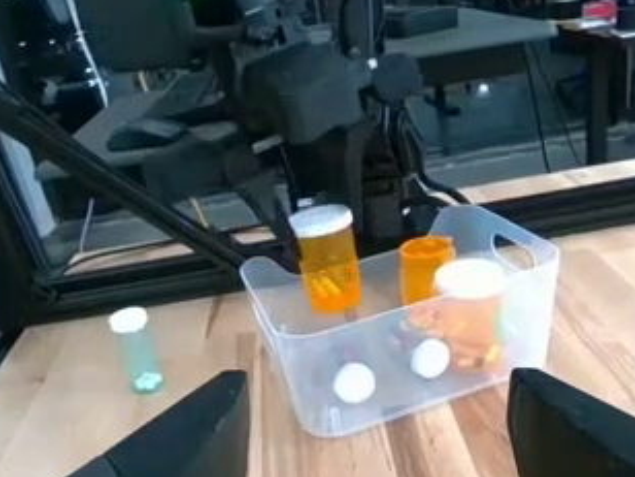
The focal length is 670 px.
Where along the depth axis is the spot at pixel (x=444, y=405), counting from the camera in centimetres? 42.7 cm.
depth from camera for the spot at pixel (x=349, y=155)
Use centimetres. 46.2 cm.
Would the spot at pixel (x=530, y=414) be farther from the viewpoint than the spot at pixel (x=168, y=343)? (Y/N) N.
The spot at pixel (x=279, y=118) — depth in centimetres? 37.5 cm.
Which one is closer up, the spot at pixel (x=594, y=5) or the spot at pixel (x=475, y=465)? The spot at pixel (x=475, y=465).
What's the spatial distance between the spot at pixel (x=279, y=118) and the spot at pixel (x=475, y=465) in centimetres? 22.5 cm.
